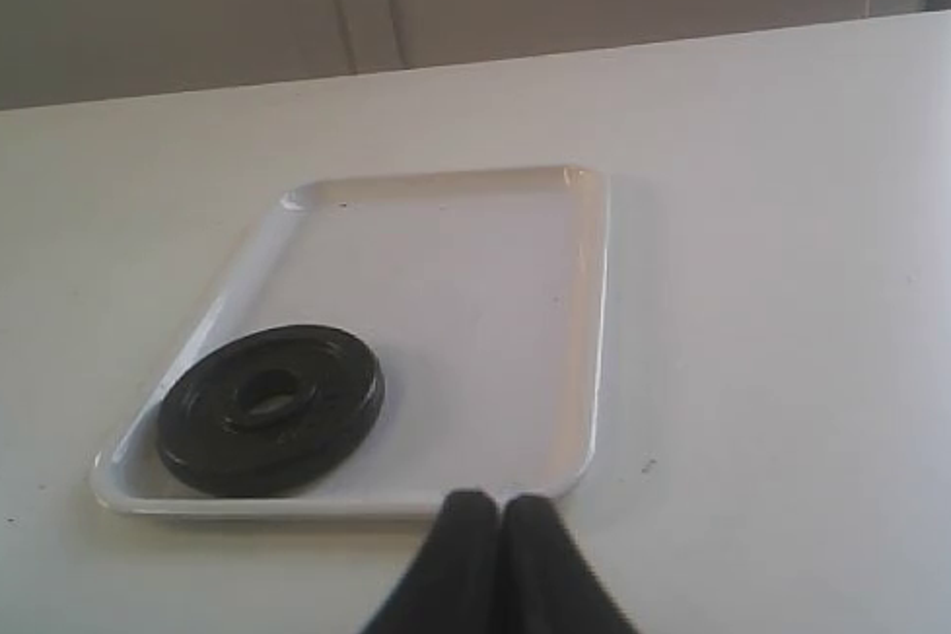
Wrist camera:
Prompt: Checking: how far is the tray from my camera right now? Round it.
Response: 19 inches

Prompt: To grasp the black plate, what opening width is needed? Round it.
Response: 4 inches

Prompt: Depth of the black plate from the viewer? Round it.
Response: 16 inches

